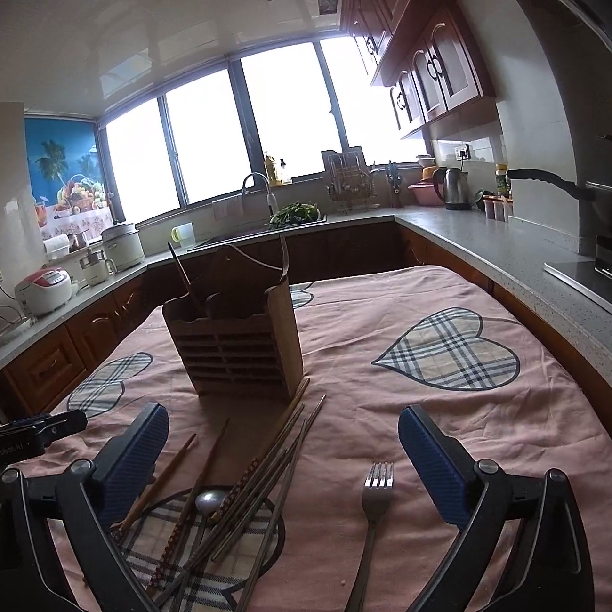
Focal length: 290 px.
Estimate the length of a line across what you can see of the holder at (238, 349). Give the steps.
True span ≈ 18.8 cm
Edge pixels: (220, 247), (240, 394)
Span in the image = √((240 - 220)² + (394 - 247)²) = 148 px
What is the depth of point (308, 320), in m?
0.531
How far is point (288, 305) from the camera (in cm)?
33.7
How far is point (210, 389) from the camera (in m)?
0.375
